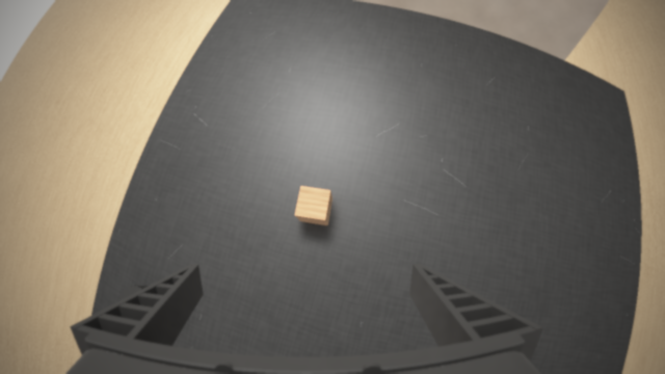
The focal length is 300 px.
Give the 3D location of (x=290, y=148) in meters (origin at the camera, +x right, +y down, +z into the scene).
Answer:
(-0.043, -0.040, 0.304)

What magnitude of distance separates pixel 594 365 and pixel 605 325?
47 mm

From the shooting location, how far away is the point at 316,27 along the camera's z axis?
1.163 ft

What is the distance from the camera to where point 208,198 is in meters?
0.294

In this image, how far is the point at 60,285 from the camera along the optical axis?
3.811 feet

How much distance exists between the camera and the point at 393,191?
0.283 metres

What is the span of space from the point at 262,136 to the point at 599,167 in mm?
406

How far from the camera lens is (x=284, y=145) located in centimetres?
30.5

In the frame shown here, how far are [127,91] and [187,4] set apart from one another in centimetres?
77.1

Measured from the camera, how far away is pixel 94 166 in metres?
1.359

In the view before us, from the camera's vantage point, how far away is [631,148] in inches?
10.81

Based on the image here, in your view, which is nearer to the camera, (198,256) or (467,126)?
(198,256)

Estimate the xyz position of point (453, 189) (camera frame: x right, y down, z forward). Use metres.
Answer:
(0.118, 0.003, 0.279)

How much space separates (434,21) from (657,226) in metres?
1.918

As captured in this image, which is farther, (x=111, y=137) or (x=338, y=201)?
(x=111, y=137)

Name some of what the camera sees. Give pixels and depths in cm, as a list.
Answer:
- block [314,205]: 25.7 cm

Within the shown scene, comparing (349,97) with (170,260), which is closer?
(170,260)

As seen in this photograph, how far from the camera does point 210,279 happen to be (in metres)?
0.269
